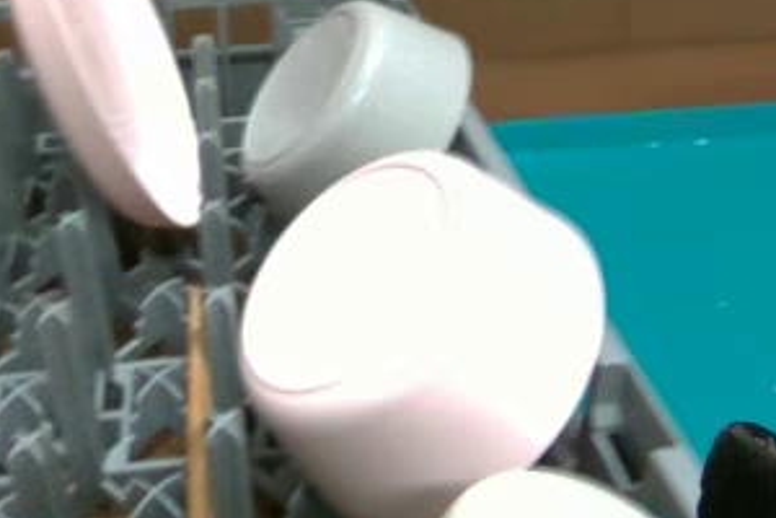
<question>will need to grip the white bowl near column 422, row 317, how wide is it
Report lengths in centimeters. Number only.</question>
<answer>10.2</answer>
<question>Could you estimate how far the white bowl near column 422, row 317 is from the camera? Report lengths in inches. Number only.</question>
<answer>8.6</answer>
